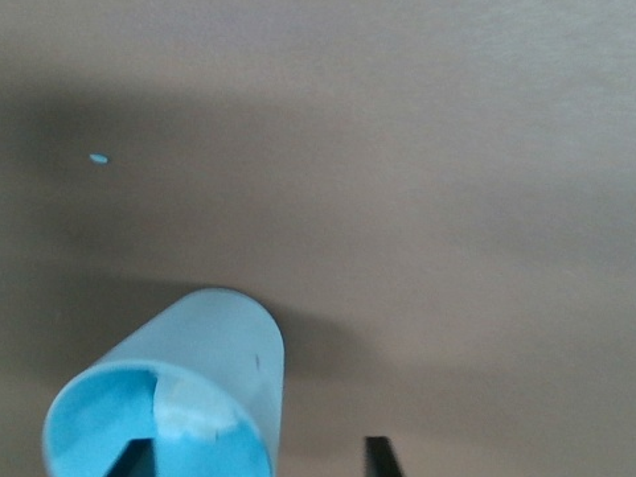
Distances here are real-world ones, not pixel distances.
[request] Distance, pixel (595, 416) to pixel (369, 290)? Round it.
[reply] In the real scene, pixel (595, 416) and pixel (369, 290) are separated by 12 cm, point to point.
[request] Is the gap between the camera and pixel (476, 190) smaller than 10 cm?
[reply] nope
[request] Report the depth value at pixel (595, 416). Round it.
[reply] From the lens, pixel (595, 416) is about 23 cm away.
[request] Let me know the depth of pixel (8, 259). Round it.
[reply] The range from the camera to pixel (8, 259) is 23 cm.
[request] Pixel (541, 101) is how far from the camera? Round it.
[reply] The depth of pixel (541, 101) is 19 cm.
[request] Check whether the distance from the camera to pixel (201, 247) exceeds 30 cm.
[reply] nope
